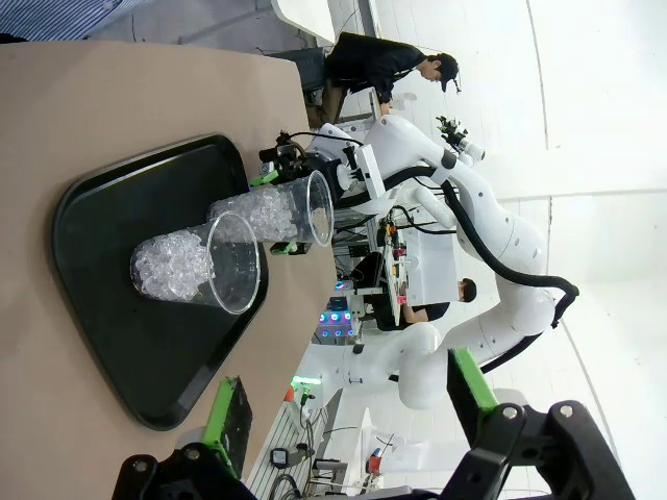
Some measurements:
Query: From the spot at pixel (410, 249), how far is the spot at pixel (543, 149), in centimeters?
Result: They're about 199.8 cm apart.
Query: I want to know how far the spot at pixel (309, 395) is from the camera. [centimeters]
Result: About 95.5 cm.
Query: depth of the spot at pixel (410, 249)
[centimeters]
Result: The depth is 283.7 cm.
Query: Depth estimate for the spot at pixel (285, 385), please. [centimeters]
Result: The spot at pixel (285, 385) sits about 67.1 cm away.
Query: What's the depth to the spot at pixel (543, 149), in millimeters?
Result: It's roughly 3391 mm from the lens.
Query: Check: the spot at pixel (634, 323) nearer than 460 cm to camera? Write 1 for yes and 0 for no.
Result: 1
